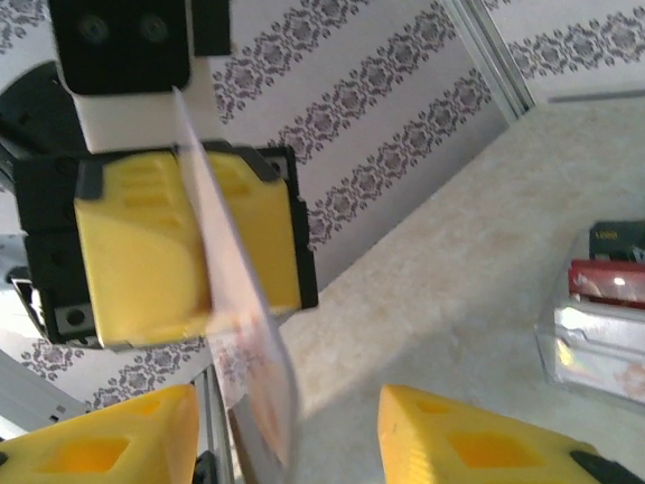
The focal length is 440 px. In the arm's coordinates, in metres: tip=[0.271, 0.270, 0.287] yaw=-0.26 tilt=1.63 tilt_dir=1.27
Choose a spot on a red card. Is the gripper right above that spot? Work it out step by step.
Red card: at (606, 285)
Spot straight below the gripper: (289, 407)
Error right in the picture ≈ 0.139 m
Error up in the picture ≈ 0.217 m
Picture right, in the arm's axes = (cos(yaw), sin(yaw)) = (cos(-0.26), sin(-0.26)) = (0.966, -0.257)
Picture up, in the arm's axes = (-sin(yaw), cos(yaw)) = (0.257, 0.966)
Move = error right * picture right + error up * picture up = 0.139 * (0.966, -0.257) + 0.217 * (0.257, 0.966) = (0.190, 0.174) m
New position = tip + move = (0.271, 0.270) + (0.190, 0.174) = (0.461, 0.444) m
Length of the move = sqrt(0.190^2 + 0.174^2) = 0.258 m
Lined up (within 0.02 m)? 0.258 >= 0.02, so no
